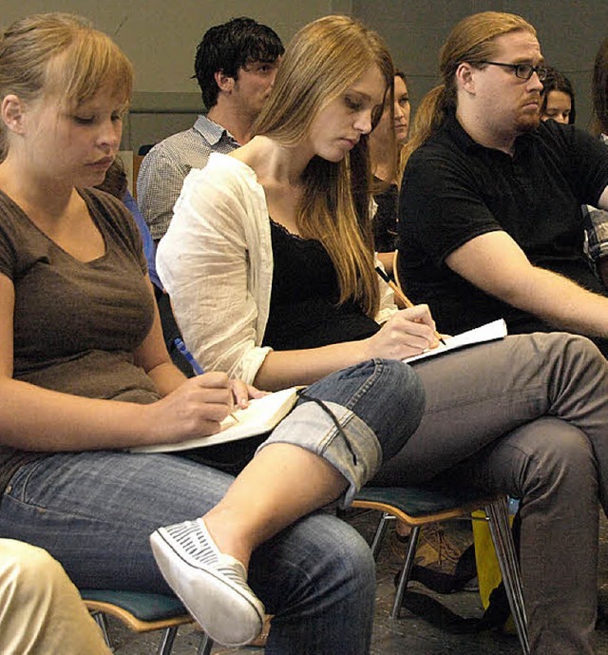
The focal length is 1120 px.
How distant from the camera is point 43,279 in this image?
1.48 m

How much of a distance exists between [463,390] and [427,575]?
0.79 meters

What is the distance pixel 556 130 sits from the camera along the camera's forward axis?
2.42m

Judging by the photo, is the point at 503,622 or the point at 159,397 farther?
the point at 503,622

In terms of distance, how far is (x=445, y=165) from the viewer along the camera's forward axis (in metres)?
2.23

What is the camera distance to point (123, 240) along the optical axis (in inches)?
66.5

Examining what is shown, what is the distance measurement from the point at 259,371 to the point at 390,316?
0.38 m

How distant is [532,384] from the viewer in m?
1.76

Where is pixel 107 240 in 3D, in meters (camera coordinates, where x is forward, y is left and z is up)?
(1.65, 0.29, 0.13)

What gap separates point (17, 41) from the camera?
150 centimetres

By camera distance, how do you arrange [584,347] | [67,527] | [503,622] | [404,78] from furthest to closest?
[404,78]
[503,622]
[584,347]
[67,527]

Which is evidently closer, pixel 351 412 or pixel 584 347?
pixel 351 412

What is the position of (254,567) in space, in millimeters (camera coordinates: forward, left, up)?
(1349, 60, -287)

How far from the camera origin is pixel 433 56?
5613 millimetres

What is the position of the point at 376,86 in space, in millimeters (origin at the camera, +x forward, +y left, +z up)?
(2000, -129, 429)

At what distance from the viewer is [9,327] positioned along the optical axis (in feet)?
4.66

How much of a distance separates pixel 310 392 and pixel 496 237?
73 cm

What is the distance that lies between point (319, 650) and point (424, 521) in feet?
1.45

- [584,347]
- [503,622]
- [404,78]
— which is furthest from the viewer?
[404,78]

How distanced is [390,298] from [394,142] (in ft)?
1.29

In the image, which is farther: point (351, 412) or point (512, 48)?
point (512, 48)

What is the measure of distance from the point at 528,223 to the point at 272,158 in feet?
1.88

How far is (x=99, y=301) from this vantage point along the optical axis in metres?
1.53
